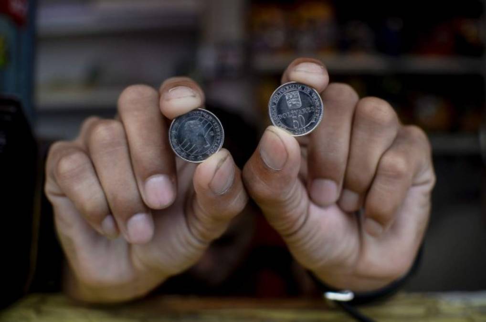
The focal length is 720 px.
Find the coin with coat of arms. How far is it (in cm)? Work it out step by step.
Position in the image: (296, 108)
Opposite edges: (271, 96), (320, 121)
Span in pixels = √((320 - 271)² + (121 - 96)²) = 55 px
Physical span ≈ 2.3 cm
Distance = focal length × physical span / span in pixels = 720 × 2.3 / 55 = 30.1 cm
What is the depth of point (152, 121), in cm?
30.9
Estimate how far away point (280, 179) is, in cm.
28.4
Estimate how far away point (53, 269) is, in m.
0.40
